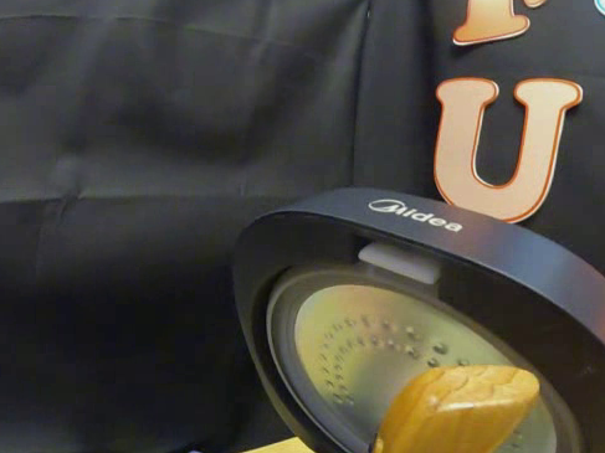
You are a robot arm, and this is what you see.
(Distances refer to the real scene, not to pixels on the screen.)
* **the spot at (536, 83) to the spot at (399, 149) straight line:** 35.4 cm
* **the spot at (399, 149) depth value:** 86.0 cm
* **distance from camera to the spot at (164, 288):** 88.4 cm
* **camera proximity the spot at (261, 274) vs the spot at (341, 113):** the spot at (261, 274)
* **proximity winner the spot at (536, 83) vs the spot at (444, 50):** the spot at (536, 83)
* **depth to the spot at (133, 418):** 90.6 cm
